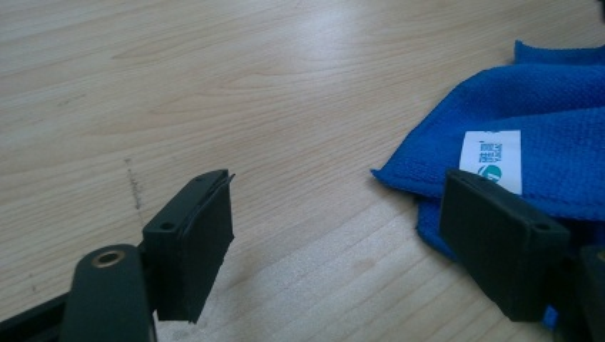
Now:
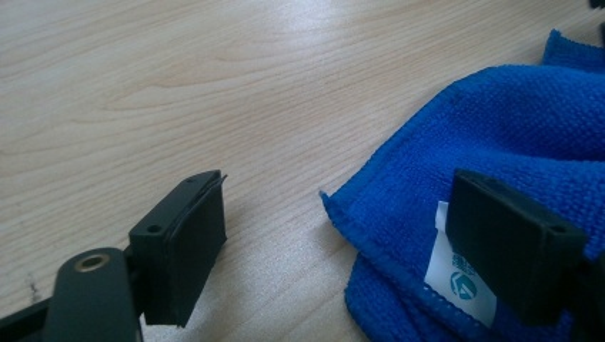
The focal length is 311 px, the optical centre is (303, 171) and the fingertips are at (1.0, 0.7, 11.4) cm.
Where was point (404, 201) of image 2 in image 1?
[439, 153]
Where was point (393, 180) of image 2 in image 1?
[425, 148]
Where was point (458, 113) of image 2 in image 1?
[467, 103]
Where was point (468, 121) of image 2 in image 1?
[475, 108]
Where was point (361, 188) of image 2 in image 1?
[403, 153]
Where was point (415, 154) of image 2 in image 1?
[440, 131]
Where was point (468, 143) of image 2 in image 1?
[477, 122]
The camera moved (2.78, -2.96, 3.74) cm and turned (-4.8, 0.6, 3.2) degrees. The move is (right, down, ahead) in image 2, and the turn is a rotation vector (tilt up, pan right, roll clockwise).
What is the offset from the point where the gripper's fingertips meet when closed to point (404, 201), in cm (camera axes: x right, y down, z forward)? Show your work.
Match in image 1: (439, 153)
Lens distortion: small
Without the rotation = (439, 153) rotated by (4.8, -0.6, -3.2) degrees = (434, 119)
Shift in y = 119 - 201 = -82 px
Pixels from centre = 119 - 171 = -52 px
Depth = (focal length × move down - pixels from centre × move ahead) / shift = (311 × (-2.96) - (-52) × 3.74) / (-82) = (-920.56 - (-194.48)) / (-82) = -726.08 / (-82) = 8.9 cm
Right of the camera = (x - centre x) × depth / focal length = (404 - 303) × 8.9 / 311 = 2.9 cm
Down from the camera = (y - centre y) × depth / focal length = (201 - 171) × 8.9 / 311 = 0.9 cm
Offset = (right, down, depth) - fingertips = (2.9, 0.9, 8.9) - (1.0, 0.7, 11.4) = (1.9, 0.2, -2.5) cm
Between the fingers? yes
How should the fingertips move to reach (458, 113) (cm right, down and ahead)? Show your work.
Match in image 1: (467, 103)
Lens distortion: small
Without the rotation = (467, 103) rotated by (4.8, -0.6, -3.2) degrees = (462, 66)
Shift in y = 66 - 113 = -47 px
Pixels from centre = 66 - 171 = -105 px
Depth = (focal length × move down - pixels from centre × move ahead) / shift = (311 × (-2.96) - (-105) × 3.74) / (-47) = (-920.56 - (-392.7)) / (-47) = -527.86 / (-47) = 11.2 cm
Right of the camera = (x - centre x) × depth / focal length = (458 - 303) × 11.2 / 311 = 5.6 cm
Down from the camera = (y - centre y) × depth / focal length = (113 - 171) × 11.2 / 311 = -2.1 cm
Offset = (right, down, depth) - fingertips = (5.6, -2.1, 11.2) - (1.0, 0.7, 11.4) = (4.6, -2.8, -0.2) cm
Between the fingers? no
